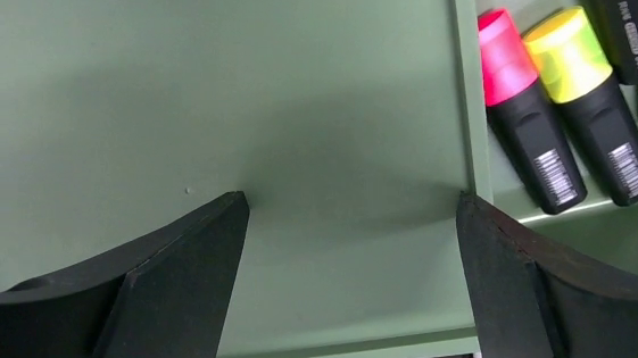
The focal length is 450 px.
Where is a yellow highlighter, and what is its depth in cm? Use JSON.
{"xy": [564, 49], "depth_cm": 18.2}
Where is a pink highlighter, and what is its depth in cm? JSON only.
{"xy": [521, 116], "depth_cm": 19.3}
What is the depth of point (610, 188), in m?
0.22
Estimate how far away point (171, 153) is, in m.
0.15
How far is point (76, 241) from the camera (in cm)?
16.8
